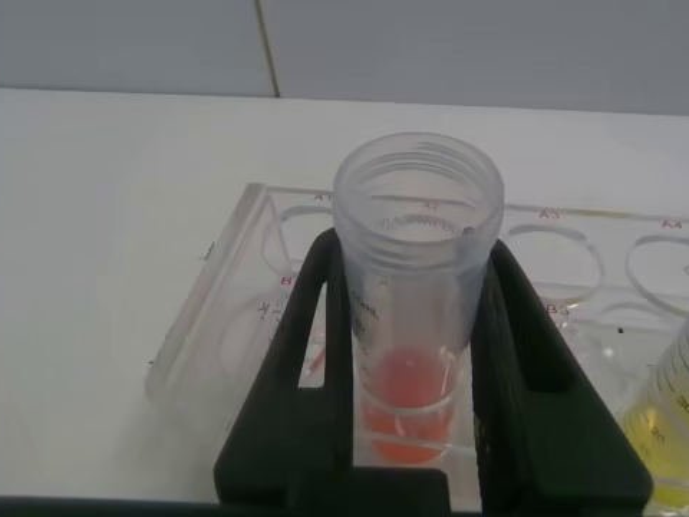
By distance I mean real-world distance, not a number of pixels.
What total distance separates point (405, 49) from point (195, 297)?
19.9cm

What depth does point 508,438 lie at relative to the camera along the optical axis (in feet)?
0.234

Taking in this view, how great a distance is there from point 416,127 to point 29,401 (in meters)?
0.256

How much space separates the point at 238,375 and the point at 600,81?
27.2 centimetres

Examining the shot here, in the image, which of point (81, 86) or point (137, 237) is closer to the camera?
point (137, 237)

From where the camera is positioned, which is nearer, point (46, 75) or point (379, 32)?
point (379, 32)

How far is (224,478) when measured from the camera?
66 millimetres

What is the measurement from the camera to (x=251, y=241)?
0.256 m

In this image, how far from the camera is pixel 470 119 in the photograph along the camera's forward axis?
0.306 m

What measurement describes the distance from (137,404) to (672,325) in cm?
23.2

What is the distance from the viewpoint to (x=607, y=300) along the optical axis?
0.206 metres

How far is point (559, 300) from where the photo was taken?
21.0 cm

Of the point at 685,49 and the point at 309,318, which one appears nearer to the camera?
the point at 309,318

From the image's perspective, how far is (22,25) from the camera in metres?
0.340

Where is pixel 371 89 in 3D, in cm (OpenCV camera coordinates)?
(1.9, -11.5, 31.9)

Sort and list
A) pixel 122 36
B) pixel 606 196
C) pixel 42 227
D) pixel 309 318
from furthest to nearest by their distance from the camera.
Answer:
pixel 122 36
pixel 42 227
pixel 606 196
pixel 309 318

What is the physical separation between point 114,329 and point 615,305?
23.3 centimetres

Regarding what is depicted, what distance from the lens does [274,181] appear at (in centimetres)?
28.8

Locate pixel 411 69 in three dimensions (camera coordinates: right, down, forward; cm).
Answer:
(4.4, -12.3, 30.3)

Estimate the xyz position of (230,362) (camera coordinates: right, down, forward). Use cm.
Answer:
(-5.0, 4.6, 20.6)

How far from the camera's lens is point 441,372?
0.121m

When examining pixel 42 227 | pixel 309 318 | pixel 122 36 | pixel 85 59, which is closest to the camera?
pixel 309 318

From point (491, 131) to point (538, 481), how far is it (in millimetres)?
270
